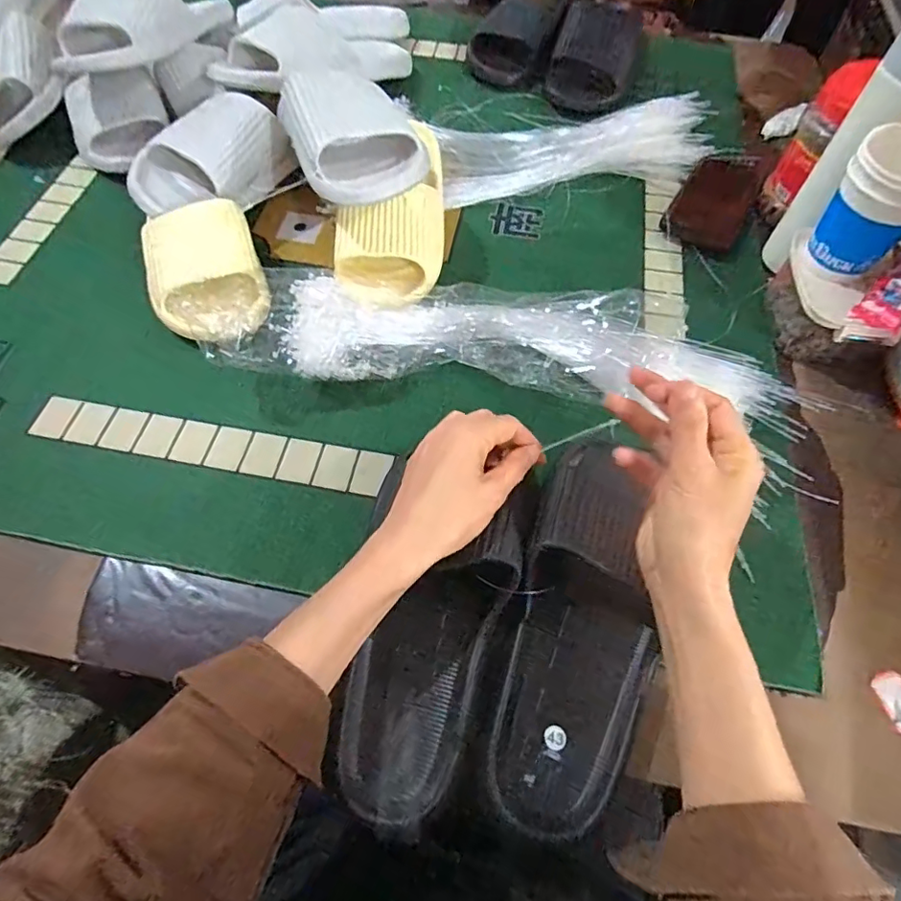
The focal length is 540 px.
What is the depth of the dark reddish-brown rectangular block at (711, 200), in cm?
59.9
